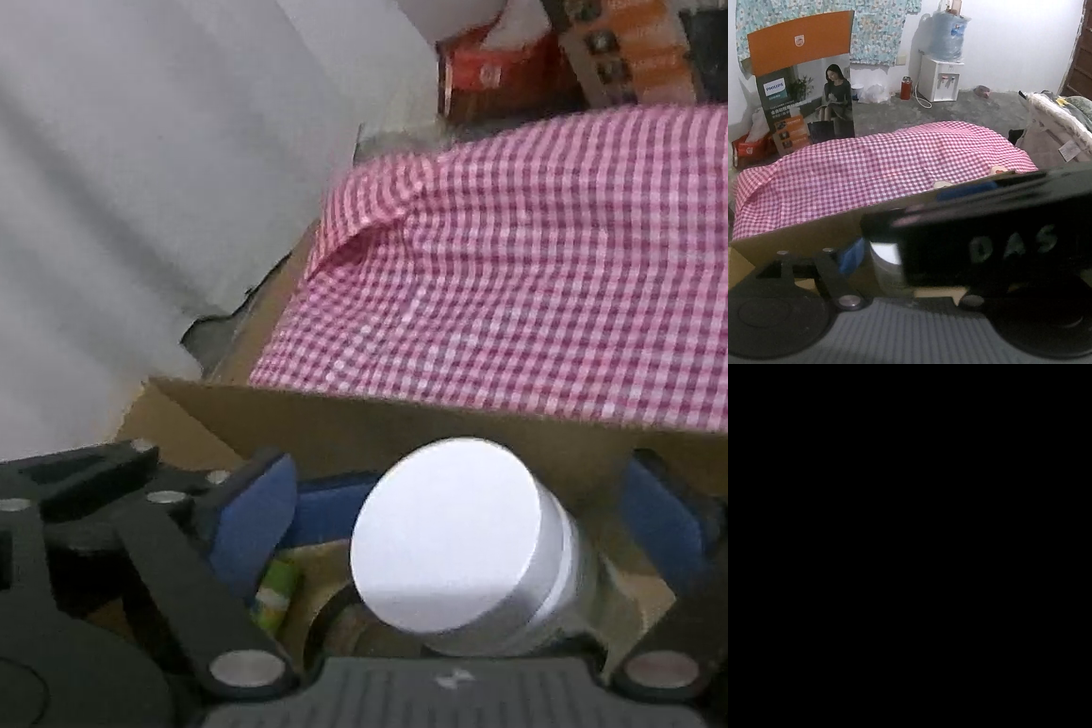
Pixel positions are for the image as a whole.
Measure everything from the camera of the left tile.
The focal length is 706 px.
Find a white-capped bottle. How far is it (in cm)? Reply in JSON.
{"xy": [460, 556], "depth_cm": 15.9}
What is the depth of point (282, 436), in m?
0.25
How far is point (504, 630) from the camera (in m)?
0.15
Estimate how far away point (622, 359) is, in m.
0.30
